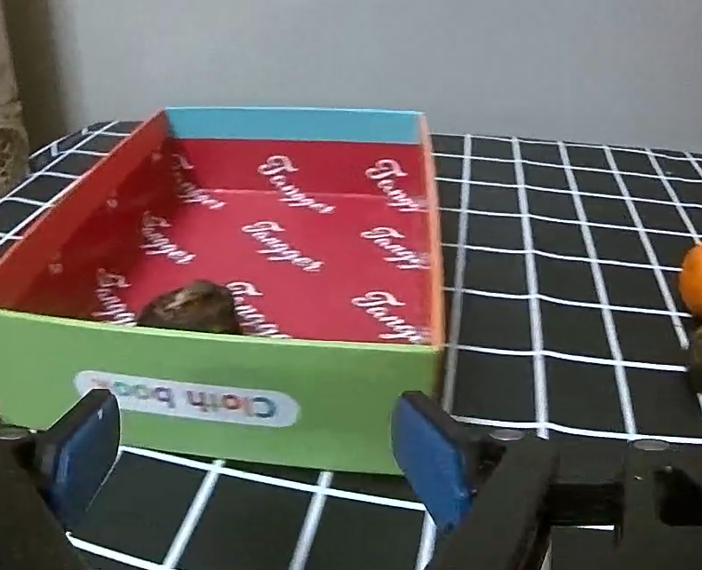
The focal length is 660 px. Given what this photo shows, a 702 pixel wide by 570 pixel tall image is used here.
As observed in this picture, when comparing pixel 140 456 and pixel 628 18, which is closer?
pixel 140 456

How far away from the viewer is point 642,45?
50.4 centimetres

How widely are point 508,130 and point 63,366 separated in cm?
45.5

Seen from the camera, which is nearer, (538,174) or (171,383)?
(171,383)

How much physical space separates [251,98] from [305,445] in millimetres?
440

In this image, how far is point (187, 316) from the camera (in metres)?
0.26

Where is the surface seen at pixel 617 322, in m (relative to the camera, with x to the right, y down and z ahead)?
(0.133, 0.020, 0.312)

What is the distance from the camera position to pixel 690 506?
3.35 inches

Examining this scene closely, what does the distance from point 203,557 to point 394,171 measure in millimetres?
274

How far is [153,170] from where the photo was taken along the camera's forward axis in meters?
0.39

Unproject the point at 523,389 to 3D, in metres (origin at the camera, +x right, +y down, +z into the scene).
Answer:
(0.073, 0.044, 0.270)

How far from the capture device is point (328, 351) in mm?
196

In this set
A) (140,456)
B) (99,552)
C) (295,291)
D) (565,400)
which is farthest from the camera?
(295,291)

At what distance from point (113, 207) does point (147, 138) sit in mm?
64

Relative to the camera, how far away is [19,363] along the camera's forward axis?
0.707 feet

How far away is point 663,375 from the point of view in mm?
276

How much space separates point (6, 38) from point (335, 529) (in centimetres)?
55.2

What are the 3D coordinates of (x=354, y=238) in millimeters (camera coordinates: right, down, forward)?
(2, -26, 375)

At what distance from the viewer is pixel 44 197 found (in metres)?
0.42

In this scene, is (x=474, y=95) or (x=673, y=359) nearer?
(x=673, y=359)

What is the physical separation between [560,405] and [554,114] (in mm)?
358

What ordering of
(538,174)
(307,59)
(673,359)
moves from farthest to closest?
(307,59) > (538,174) > (673,359)

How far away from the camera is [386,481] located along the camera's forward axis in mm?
228
